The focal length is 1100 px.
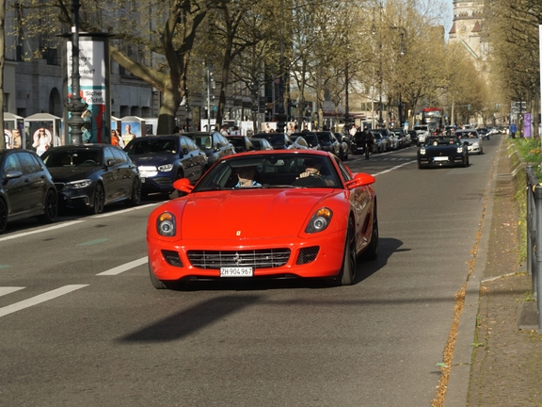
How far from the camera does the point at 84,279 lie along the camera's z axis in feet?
38.7

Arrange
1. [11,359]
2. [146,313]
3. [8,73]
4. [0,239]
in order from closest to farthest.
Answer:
[11,359] → [146,313] → [0,239] → [8,73]

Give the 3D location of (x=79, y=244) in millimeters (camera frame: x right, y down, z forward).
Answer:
(-2838, 607, 16333)

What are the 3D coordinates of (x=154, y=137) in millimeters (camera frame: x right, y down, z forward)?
(-3208, -1831, 30440)

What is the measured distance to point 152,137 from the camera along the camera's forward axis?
3055 centimetres

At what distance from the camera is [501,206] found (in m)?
20.4

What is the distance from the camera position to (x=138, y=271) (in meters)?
12.3

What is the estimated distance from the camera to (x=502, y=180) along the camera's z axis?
102 feet

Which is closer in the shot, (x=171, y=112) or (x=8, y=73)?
(x=171, y=112)

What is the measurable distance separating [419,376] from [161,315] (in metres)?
3.10

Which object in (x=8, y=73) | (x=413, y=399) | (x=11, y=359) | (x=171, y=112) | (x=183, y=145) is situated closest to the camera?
(x=413, y=399)

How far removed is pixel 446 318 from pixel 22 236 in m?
11.2

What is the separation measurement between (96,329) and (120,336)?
430 millimetres

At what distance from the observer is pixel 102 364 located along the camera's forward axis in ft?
23.5

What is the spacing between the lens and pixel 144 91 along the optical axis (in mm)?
76171

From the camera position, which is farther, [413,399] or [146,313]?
[146,313]

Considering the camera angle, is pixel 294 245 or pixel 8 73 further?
pixel 8 73

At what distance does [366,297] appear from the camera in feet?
32.8

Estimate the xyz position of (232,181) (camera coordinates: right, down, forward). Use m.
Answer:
(-0.40, -0.23, 11.68)

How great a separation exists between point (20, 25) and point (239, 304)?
3061 cm

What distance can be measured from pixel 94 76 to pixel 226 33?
2084 cm

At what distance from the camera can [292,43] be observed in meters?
66.0

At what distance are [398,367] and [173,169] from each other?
860 inches
